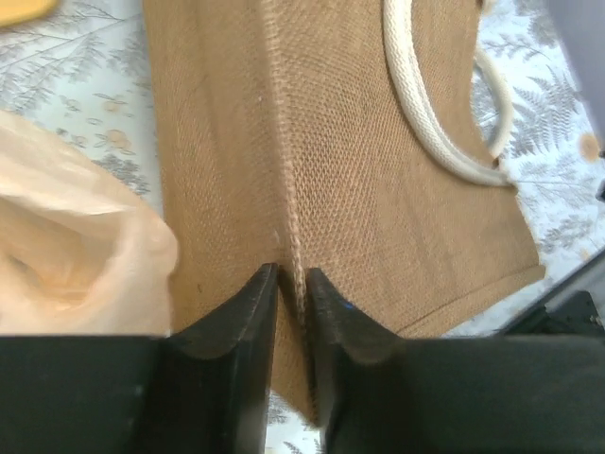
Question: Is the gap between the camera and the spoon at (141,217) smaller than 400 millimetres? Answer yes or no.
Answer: not in this picture

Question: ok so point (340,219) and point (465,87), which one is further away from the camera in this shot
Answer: point (465,87)

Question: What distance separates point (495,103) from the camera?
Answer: 429 millimetres

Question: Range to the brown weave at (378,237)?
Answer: 194 millimetres

